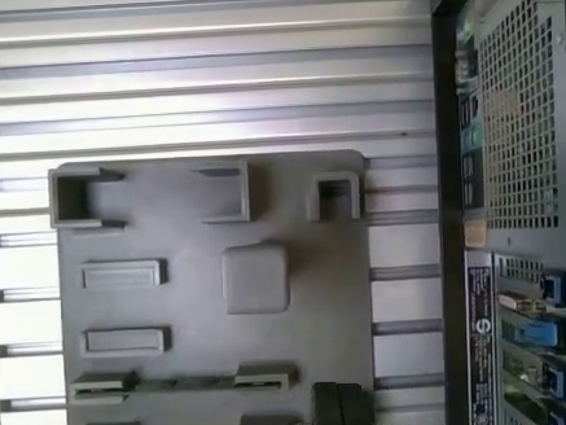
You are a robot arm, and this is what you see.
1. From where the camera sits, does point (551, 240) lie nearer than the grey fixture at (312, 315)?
yes
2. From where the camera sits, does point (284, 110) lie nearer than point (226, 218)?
no
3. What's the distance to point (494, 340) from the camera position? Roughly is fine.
34 centimetres
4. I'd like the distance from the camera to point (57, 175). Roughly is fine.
32 centimetres
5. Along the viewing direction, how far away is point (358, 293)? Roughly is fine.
36 centimetres
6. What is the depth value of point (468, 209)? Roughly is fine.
33 centimetres
